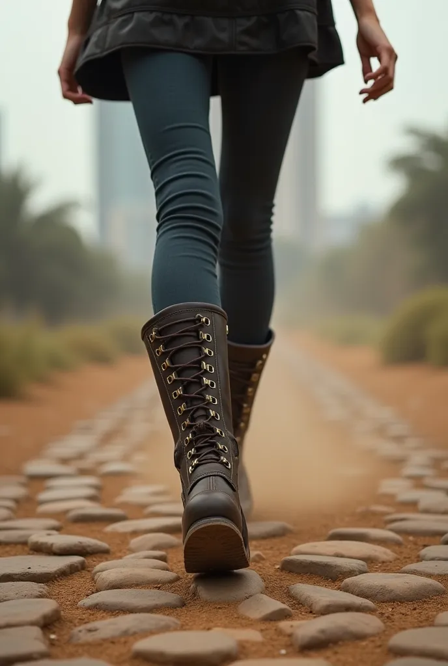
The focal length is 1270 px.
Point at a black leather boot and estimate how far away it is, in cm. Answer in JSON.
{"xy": [200, 431], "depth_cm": 190.1}
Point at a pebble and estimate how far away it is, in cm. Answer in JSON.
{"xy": [122, 627], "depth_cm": 167.5}
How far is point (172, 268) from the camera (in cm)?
198.7
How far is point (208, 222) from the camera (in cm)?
202.6
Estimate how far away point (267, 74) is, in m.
2.194
